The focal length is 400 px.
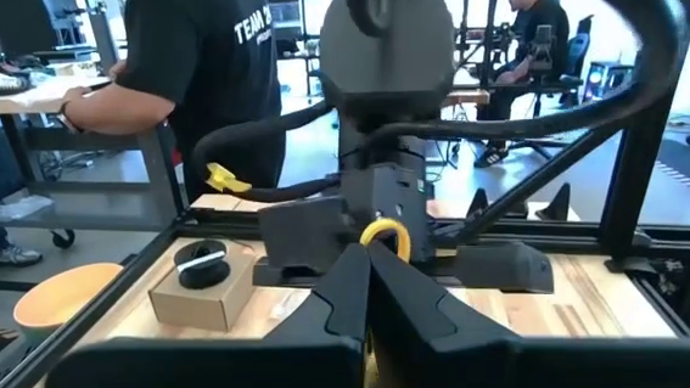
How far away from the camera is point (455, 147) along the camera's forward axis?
3.360m

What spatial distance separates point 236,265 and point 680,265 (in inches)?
25.81

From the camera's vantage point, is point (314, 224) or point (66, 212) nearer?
point (314, 224)

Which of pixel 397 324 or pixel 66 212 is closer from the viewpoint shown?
pixel 397 324

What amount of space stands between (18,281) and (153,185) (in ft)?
4.326

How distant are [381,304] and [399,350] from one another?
0.013 m

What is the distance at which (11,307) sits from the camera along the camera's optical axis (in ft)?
5.908

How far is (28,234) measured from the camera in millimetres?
2428

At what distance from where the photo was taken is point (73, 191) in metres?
2.034

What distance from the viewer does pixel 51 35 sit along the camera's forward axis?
340.7 centimetres

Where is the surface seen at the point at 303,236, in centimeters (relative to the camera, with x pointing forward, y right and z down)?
(18.4, -2.0, 2.0)

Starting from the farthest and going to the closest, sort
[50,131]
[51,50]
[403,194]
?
[51,50]
[50,131]
[403,194]

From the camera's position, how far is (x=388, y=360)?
0.081 meters

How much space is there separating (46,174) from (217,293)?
8.360ft

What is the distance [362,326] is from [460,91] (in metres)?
2.034

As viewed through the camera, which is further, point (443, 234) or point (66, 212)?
point (66, 212)

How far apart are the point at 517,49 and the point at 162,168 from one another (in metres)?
1.919

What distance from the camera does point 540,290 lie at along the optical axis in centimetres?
18.3

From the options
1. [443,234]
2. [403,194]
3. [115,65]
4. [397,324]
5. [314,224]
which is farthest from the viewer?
[115,65]

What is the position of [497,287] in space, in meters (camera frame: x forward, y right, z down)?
(0.178, 0.068, 0.042)

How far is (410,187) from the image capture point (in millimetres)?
233

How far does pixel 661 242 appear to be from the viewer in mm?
603

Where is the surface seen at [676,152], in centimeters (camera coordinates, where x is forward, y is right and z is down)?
(312.7, 257.9, -32.2)
